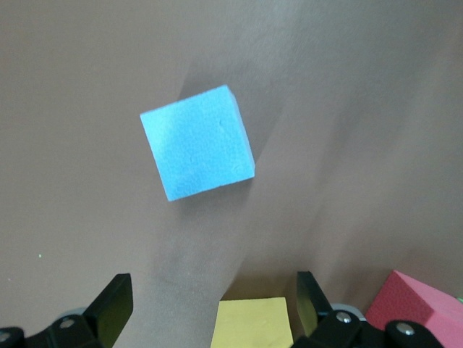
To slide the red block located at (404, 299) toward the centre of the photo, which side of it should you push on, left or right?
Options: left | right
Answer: right
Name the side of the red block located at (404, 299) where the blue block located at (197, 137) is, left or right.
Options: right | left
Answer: left
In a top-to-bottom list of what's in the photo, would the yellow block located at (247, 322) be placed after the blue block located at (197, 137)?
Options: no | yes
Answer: yes
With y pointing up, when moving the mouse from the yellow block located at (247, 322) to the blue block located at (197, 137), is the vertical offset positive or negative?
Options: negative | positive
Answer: positive
